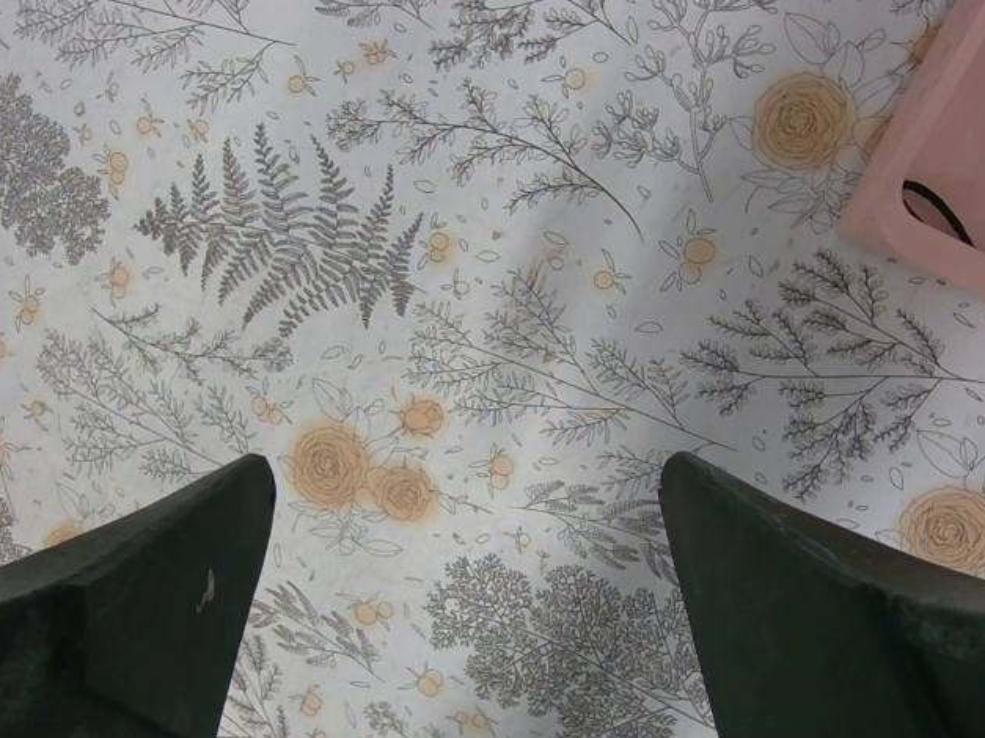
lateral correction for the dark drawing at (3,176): left
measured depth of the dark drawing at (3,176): 37 cm
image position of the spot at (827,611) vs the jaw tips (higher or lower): lower
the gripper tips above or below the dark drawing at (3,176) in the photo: below
